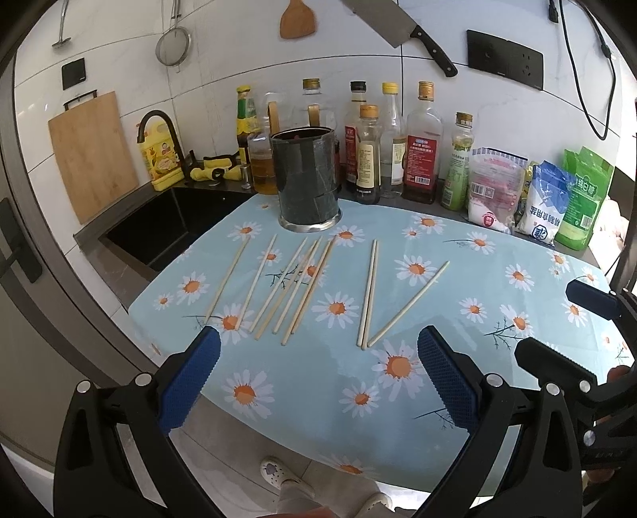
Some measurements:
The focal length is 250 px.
> Out of point <320, 331> and point <370, 213>, which is closer in?
Point <320, 331>.
> i need the depth for point <259, 391>
In mm, please.
~218 mm.
> Can you tell how far point <492, 109> is from the camera (mm)?
~331 mm.
> Estimate the true distance between point <259, 391> and point <247, 380>. In mm, please.
~19 mm.
> depth from camera for point <247, 380>
In mm, please.
~228 mm.
